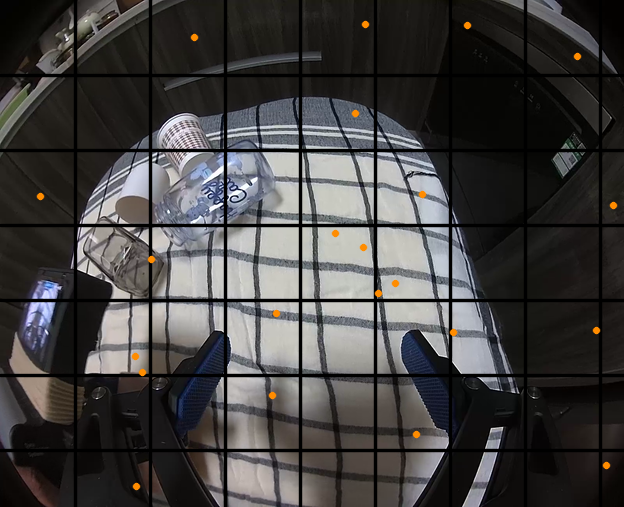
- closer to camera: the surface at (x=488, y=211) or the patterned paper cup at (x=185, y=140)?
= patterned paper cup at (x=185, y=140)
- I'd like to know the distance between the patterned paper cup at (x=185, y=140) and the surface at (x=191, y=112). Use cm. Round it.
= 77
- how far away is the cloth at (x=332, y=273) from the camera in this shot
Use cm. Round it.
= 23
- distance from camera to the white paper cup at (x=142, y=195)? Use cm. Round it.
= 21
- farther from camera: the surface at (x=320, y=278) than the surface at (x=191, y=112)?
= no
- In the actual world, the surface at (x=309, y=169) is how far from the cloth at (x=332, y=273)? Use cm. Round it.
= 14
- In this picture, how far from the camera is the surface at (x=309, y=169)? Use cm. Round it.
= 28
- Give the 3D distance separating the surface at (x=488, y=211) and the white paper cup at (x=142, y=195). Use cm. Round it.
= 71
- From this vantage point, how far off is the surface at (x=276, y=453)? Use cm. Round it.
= 17
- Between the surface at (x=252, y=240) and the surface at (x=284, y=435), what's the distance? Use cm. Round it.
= 20
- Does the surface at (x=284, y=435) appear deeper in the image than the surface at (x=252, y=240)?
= no
